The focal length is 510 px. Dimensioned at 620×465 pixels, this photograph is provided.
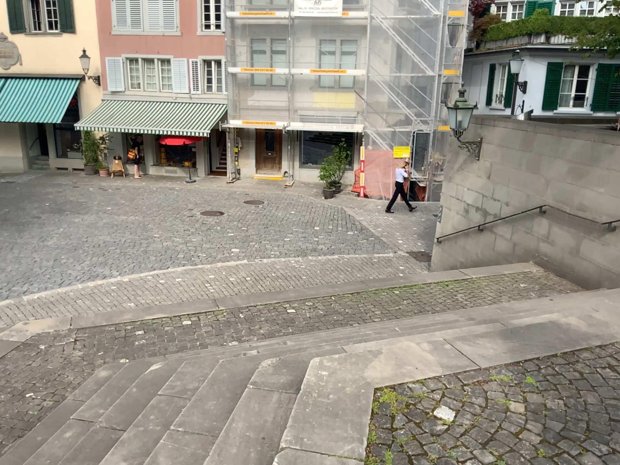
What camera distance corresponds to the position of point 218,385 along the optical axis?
2.99m

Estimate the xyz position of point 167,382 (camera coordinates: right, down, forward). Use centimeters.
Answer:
(-89, 97, 331)

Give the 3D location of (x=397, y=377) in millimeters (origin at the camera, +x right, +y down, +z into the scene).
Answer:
(466, 733, 2578)

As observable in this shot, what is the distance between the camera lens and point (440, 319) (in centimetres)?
354

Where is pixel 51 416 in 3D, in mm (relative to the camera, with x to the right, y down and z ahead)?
(-1835, 1328, 3688)

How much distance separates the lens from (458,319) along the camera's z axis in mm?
3436

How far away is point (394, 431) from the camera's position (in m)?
2.19

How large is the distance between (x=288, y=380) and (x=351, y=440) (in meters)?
0.71

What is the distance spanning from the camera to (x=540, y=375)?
104 inches

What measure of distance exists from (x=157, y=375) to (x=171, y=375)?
176 millimetres

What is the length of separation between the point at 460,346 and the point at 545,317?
2.83ft

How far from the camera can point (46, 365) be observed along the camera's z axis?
4848 millimetres

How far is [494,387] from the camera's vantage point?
2541mm

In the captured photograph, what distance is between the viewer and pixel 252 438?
2.31 meters

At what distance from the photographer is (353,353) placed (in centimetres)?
280
